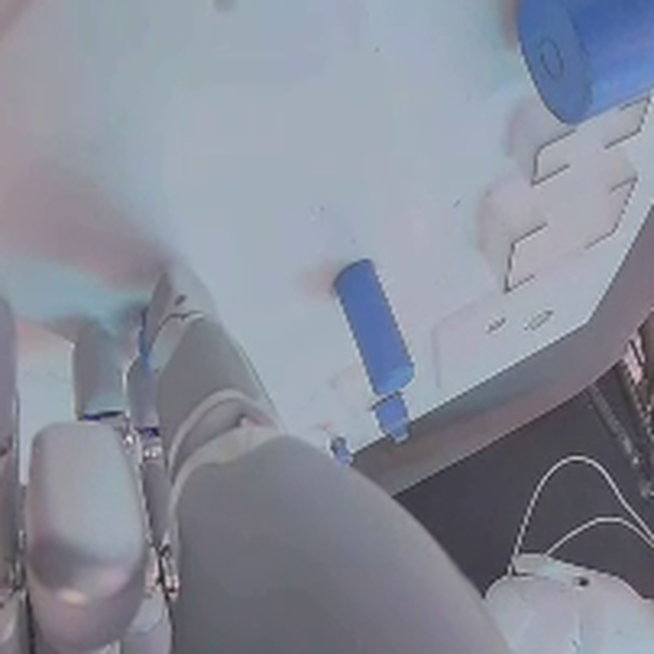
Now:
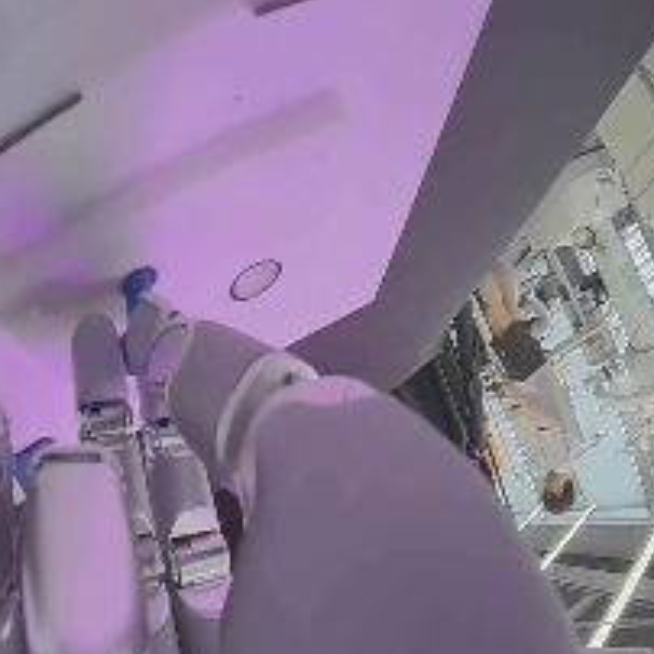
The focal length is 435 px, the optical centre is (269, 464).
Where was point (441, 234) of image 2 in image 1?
[630, 280]
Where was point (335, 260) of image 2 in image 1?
[571, 305]
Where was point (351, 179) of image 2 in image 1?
[587, 268]
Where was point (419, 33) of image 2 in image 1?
[625, 208]
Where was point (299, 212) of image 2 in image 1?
[562, 287]
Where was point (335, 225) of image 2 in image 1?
[575, 289]
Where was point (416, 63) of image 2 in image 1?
[622, 218]
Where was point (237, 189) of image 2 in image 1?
[542, 283]
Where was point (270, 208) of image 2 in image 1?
[551, 288]
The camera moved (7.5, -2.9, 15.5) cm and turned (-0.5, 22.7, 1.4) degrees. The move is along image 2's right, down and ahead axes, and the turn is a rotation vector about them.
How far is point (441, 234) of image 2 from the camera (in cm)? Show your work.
Match in image 1: (630, 280)
Lens distortion: too large to triangulate
Estimated depth ≈ 23.1 cm
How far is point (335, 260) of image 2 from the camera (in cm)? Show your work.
Match in image 1: (571, 305)
Lens distortion: too large to triangulate
Estimated depth ≈ 19.5 cm
